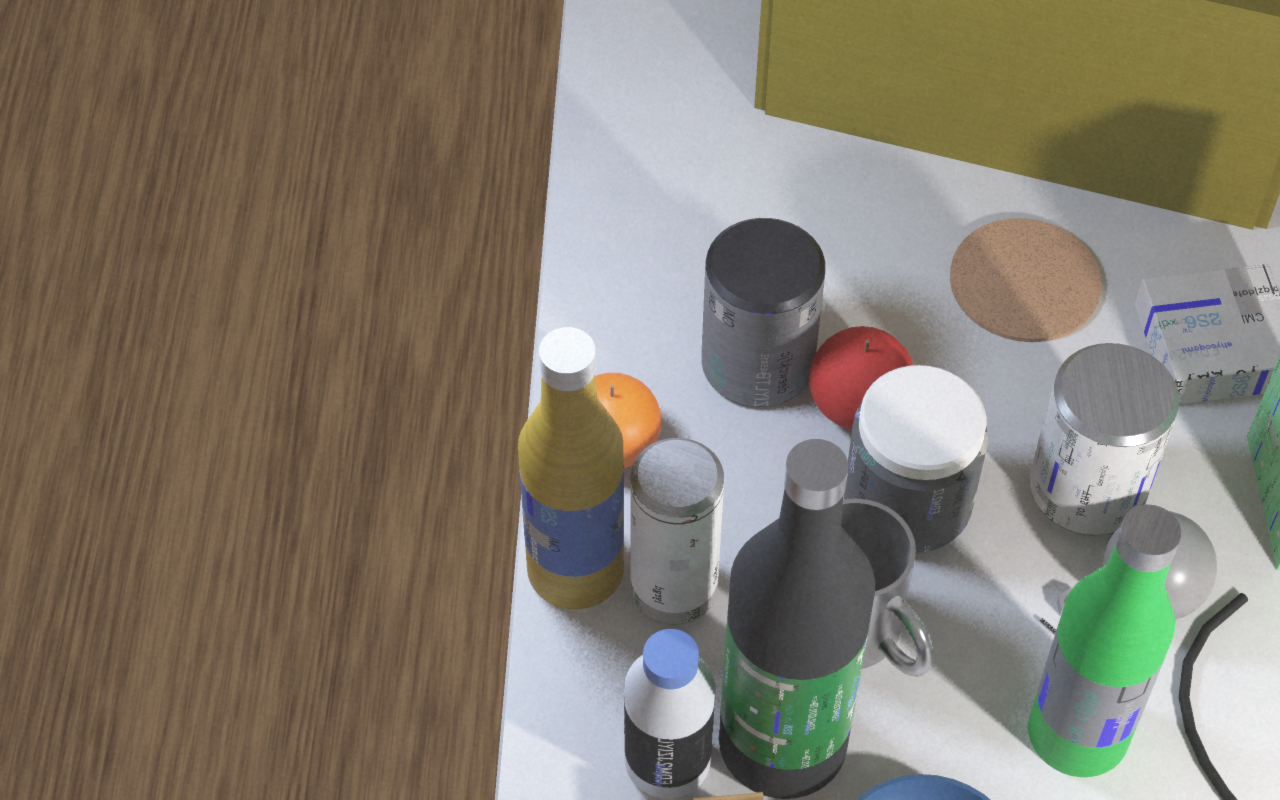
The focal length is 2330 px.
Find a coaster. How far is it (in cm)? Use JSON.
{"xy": [1025, 280], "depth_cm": 155.5}
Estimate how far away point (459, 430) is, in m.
2.41
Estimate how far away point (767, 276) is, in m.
1.42
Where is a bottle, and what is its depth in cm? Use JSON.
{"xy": [796, 635], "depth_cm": 119.2}
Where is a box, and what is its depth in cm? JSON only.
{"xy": [1213, 330], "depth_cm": 150.1}
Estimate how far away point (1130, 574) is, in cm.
119.6
